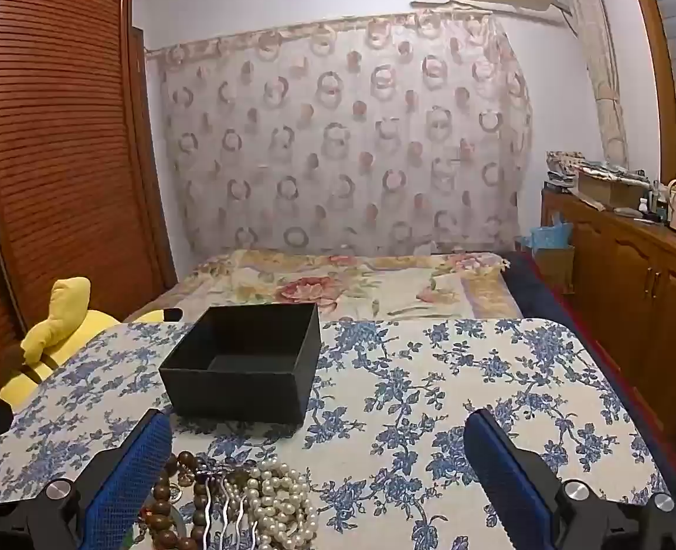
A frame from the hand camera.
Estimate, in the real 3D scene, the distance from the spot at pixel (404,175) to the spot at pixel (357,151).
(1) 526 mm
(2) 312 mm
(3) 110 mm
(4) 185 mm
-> 2
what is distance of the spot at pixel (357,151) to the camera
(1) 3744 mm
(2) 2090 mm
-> 2
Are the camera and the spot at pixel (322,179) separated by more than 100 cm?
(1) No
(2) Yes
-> 2
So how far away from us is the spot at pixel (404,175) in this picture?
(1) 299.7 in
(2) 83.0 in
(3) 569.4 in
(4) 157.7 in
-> 2
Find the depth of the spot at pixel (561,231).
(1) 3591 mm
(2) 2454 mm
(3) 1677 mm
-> 3
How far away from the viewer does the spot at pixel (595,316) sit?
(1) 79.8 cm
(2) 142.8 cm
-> 2
